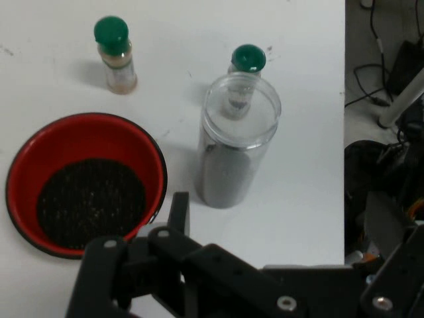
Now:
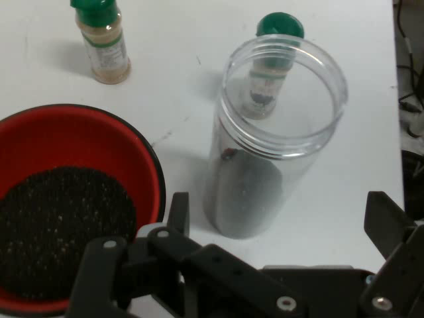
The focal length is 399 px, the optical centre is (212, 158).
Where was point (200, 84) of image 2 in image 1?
[191, 93]
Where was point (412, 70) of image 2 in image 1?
[383, 68]
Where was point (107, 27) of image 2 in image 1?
[122, 55]
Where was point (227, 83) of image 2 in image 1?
[207, 103]
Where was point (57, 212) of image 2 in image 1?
[89, 190]
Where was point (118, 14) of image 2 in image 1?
[130, 44]
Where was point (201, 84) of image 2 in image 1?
[192, 93]
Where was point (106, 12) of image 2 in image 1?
[122, 44]
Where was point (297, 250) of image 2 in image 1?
[264, 217]
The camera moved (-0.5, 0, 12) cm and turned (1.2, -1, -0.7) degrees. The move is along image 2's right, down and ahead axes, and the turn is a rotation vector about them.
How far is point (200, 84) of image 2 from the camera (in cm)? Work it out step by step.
Same point in image 1: (191, 93)
Lens distortion: small
With the camera's turn undone = (191, 93) rotated by (-1.2, 1, 0.7) degrees = (199, 101)
Shift in y = 101 - 84 = 17 px
Pixels from centre = 101 - 158 = -57 px
Depth = (focal length × move down - pixels from centre × move ahead) / shift = (399 × 0 - (-57) × 12) / 17 = (0 - (-684)) / 17 = 684 / 17 = 40.2 cm
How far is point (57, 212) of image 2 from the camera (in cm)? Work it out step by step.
Same point in image 1: (89, 190)
Lens distortion: small
With the camera's turn undone = (89, 190) rotated by (-1.2, 1, 0.7) degrees = (96, 197)
Shift in x = 96 - 57 = 39 px
Pixels from centre = 96 - 212 = -116 px
Depth = (focal length × move right - pixels from centre × move ahead) / shift = (399 × (-0.5) - (-116) × 12) / 39 = (-199.5 - (-1392)) / 39 = 1192.5 / 39 = 30.6 cm
